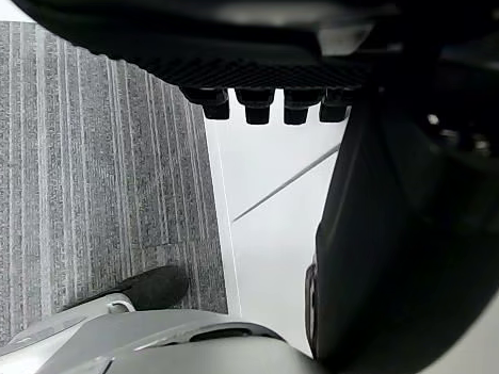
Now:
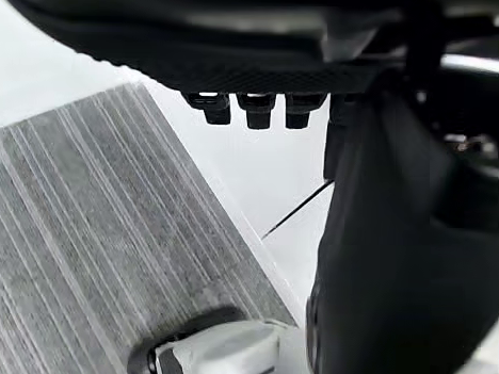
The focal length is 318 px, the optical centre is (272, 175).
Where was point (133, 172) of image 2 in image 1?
[146, 113]
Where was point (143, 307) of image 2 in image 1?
[95, 236]
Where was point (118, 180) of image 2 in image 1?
[129, 115]
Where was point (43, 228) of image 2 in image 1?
[42, 125]
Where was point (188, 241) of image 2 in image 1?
[165, 197]
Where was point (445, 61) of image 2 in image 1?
moved
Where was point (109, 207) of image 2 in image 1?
[109, 134]
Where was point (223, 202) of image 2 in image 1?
[213, 177]
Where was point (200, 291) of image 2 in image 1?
[154, 248]
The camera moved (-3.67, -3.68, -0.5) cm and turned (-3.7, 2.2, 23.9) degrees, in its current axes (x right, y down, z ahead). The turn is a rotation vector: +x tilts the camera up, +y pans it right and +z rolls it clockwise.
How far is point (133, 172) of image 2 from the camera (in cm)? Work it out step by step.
Match in image 1: (146, 113)
Lens distortion: small
Without the rotation = (146, 113) rotated by (3.7, -2.2, -23.9) degrees = (112, 152)
Shift in x = 112 - 133 = -21 px
Pixels from centre = 112 - 272 = -160 px
Depth = (focal length × move right - pixels from centre × move ahead) / shift = (318 × (-3.67) - (-160) × (-0.5)) / (-21) = (-1167.06 - 80) / (-21) = -1247.06 / (-21) = 59.4 cm
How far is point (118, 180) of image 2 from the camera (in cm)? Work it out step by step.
Match in image 1: (129, 115)
Lens distortion: small
Without the rotation = (129, 115) rotated by (3.7, -2.2, -23.9) degrees = (96, 161)
Shift in x = 96 - 118 = -22 px
Pixels from centre = 96 - 272 = -176 px
Depth = (focal length × move right - pixels from centre × move ahead) / shift = (318 × (-3.67) - (-176) × (-0.5)) / (-22) = (-1167.06 - 88) / (-22) = -1255.06 / (-22) = 57.0 cm
